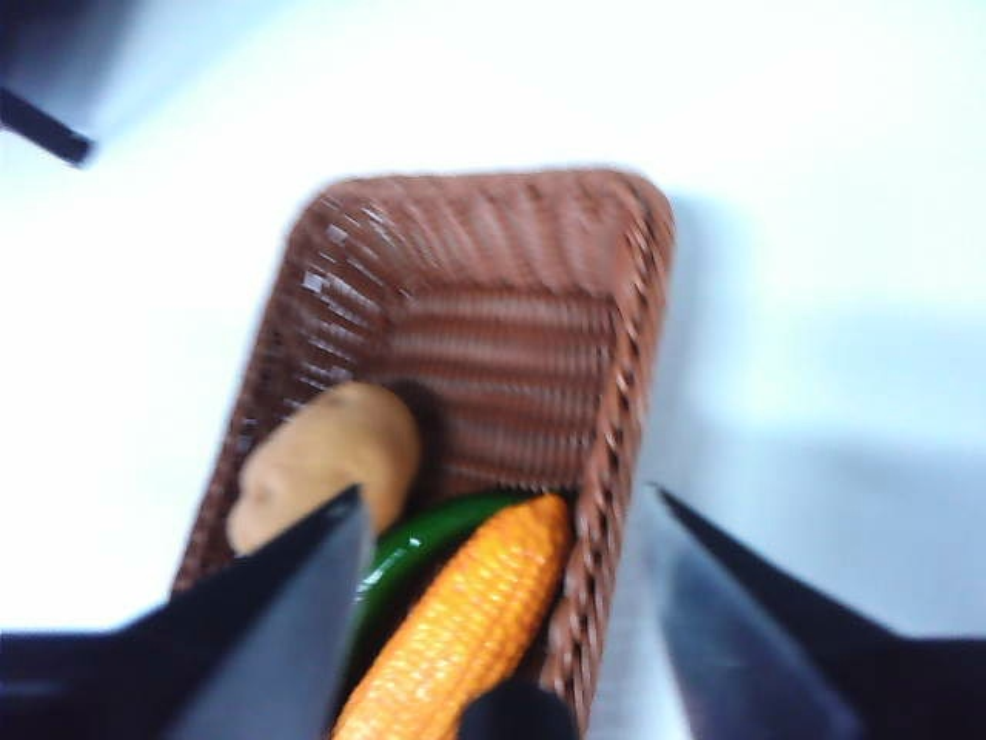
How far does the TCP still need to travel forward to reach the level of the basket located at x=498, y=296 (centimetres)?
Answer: About 23.7 cm.
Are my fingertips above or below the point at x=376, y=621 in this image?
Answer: The fingertips appear above the point at x=376, y=621 in the image.
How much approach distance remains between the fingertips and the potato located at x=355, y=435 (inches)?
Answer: Around 6.2 in forward.
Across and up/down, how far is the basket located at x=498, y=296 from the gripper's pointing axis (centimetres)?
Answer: It's 0.4 cm left and 2.2 cm down in the gripper's frame.
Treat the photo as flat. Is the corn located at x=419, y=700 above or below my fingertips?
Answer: The corn located at x=419, y=700 appears below the fingertips in the photo.
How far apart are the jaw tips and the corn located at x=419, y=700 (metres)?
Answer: That's about 0.048 m.
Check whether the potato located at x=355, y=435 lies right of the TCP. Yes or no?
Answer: No.
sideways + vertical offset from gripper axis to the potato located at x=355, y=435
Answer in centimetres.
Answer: Aligning the claw with the potato located at x=355, y=435 in the gripper's frame takes 6.4 cm left and 6.0 cm down.
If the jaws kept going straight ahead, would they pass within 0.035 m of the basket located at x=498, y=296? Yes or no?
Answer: Yes.
